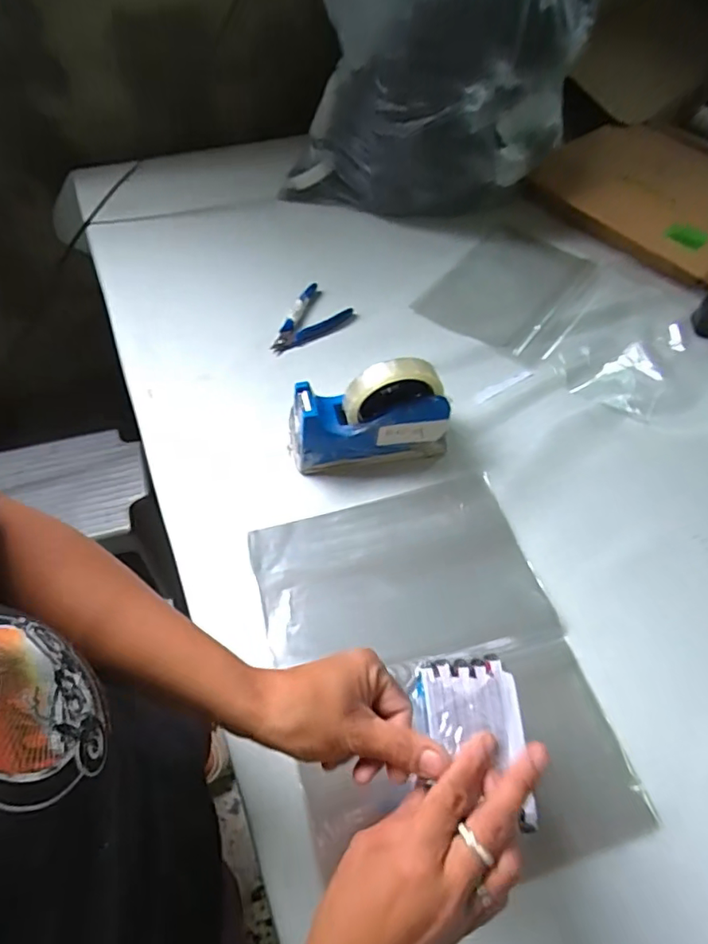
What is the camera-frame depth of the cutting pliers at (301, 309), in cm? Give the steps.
Opposite edges: (317, 285), (273, 351)
Actual size across the line of sight ≈ 9.9 cm
Size in pixels = √((317 − 273)² + (351 − 285)²) = 79 px
Focal length ≈ 530 px
Depth = focal length × actual size / size in pixels = 530 × 9.9 / 79 = 66.4 cm
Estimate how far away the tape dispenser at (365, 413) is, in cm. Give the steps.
Opposite edges: (288, 429), (449, 403)
Actual size across the line of sight ≈ 16.2 cm
Size in pixels = √((449 − 288)² + (429 − 403)²) = 163 px
Depth = focal length × actual size / size in pixels = 530 × 16.2 / 163 = 52.7 cm
